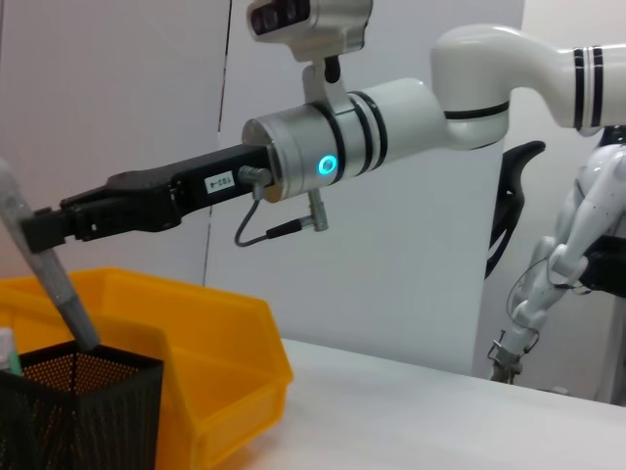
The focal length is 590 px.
What's the camera depth reading for the spot at pixel (92, 281) in centimeters?
Answer: That's 57.2 cm.
Which of the spot at pixel (554, 133) and the spot at pixel (320, 394) is at the greater distance from the camera?
Answer: The more distant is the spot at pixel (554, 133).
What's the camera depth reading for the spot at pixel (103, 145) in centimeters?
Answer: The spot at pixel (103, 145) sits about 76.8 cm away.
depth check: the spot at pixel (71, 426) vs the spot at pixel (398, 222), which is farther
Answer: It's the spot at pixel (398, 222).
How far apart, point to point, are the spot at pixel (320, 394) and the spot at pixel (103, 145) in centimeters?
Answer: It comes to 41.6 cm.
How far does the camera sit from the spot at pixel (534, 337) in centimeters?
Answer: I'd estimate 189.1 cm.
